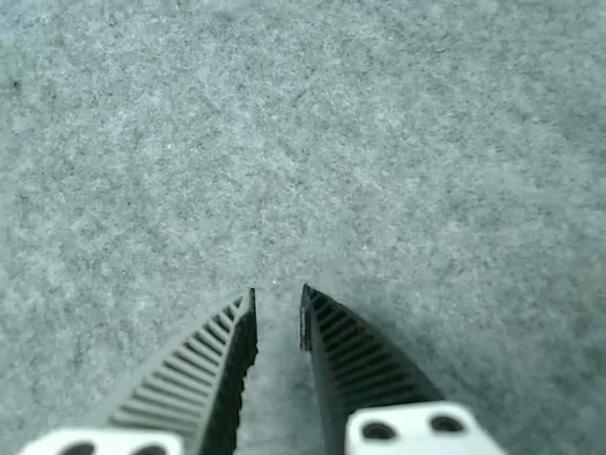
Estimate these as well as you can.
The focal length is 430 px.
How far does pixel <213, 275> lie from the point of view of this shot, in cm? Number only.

17.2

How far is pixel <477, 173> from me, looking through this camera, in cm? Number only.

17.4

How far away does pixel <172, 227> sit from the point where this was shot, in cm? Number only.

17.9

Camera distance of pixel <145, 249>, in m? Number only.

0.177

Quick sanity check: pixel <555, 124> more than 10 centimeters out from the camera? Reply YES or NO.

YES.

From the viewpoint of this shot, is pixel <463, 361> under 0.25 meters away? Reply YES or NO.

YES.

